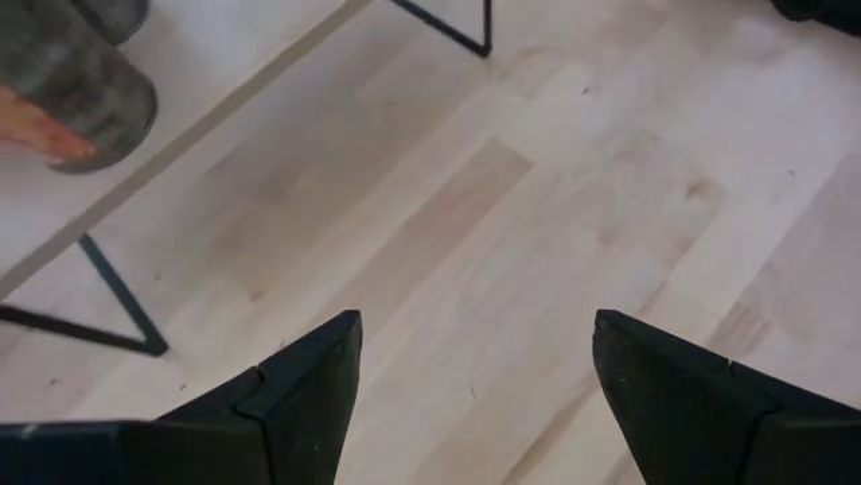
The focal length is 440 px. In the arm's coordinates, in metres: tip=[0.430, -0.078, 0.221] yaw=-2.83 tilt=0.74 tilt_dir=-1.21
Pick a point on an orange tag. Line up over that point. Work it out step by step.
Orange tag: pixel (31, 130)
Where the gripper would land: (463, 391)
Error right in the picture ≈ -0.210 m
Error up in the picture ≈ 0.110 m
Picture right, in the arm's axes = (cos(yaw), sin(yaw)) = (cos(-2.83), sin(-2.83)) = (-0.952, -0.307)
Picture up, in the arm's axes = (-sin(yaw), cos(yaw)) = (0.307, -0.952)
Move = error right × picture right + error up × picture up = -0.210 × (-0.952, -0.307) + 0.110 × (0.307, -0.952) = (0.234, -0.040) m
Goal = tip + move = (0.430, -0.078) + (0.234, -0.040) = (0.664, -0.118) m
Distance to move = √(0.234² + (-0.040)²) = 0.237 m
Lined up before moving (within 0.02 m)? 0.237 ≥ 0.02, so no
